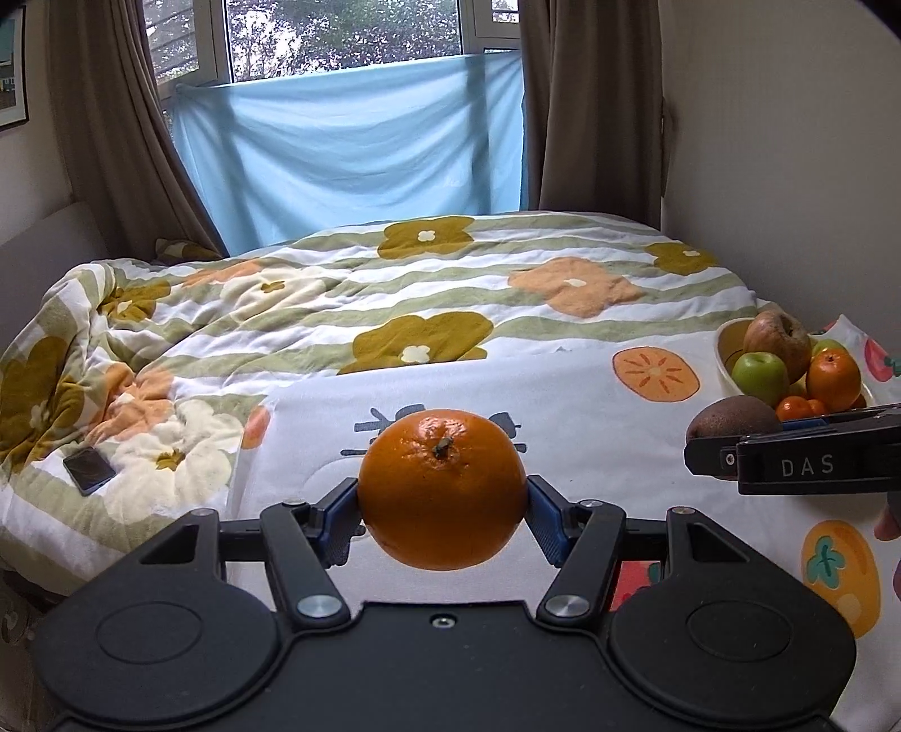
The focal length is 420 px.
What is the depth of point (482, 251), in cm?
104.1
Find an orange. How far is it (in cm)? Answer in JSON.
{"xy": [442, 496], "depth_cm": 12.1}
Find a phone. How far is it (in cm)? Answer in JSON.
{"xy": [85, 466], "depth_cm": 53.5}
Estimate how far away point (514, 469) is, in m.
0.131
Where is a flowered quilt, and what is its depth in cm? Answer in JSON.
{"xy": [151, 364], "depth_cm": 77.6}
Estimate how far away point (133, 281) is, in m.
1.014
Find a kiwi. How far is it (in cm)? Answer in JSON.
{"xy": [733, 415], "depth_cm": 17.6}
